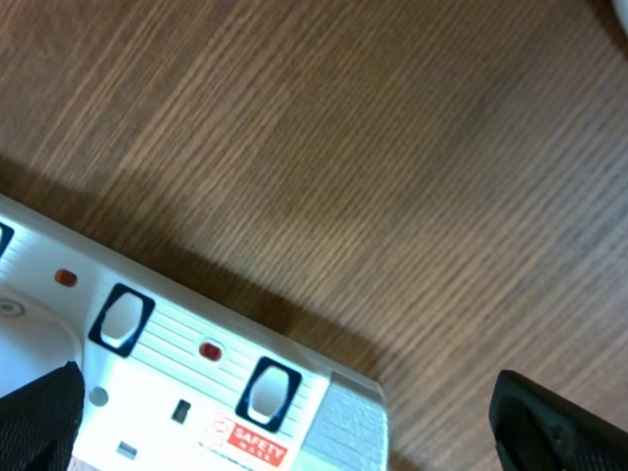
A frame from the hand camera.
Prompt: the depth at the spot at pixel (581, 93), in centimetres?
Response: 14.5 centimetres

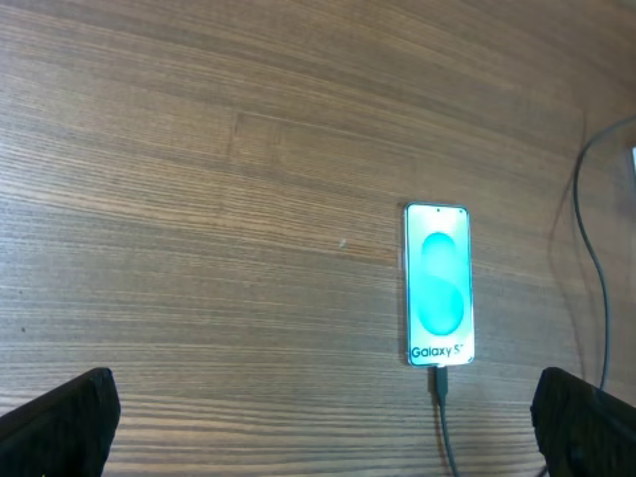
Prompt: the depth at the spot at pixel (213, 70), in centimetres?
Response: 34.8 centimetres

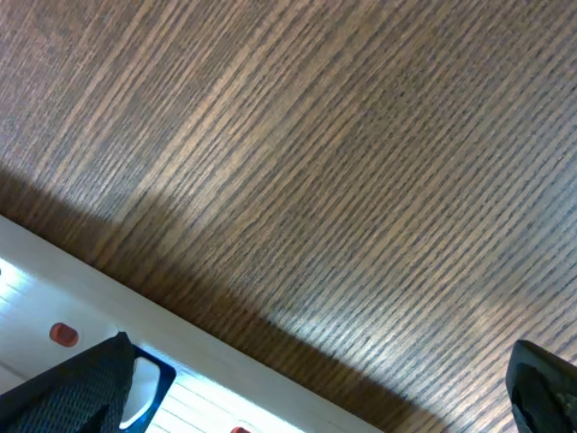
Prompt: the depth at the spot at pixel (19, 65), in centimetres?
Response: 12.2 centimetres

